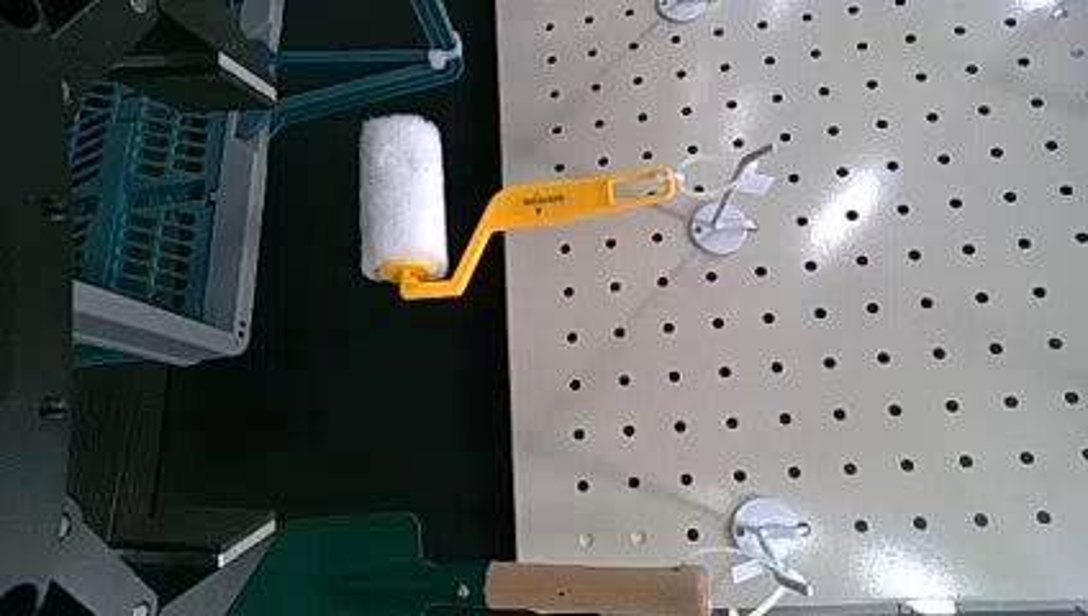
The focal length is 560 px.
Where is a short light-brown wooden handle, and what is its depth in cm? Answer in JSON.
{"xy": [560, 589], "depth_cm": 21.9}
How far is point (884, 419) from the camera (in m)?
0.30
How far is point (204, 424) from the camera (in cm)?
38.4
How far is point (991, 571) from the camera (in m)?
0.28
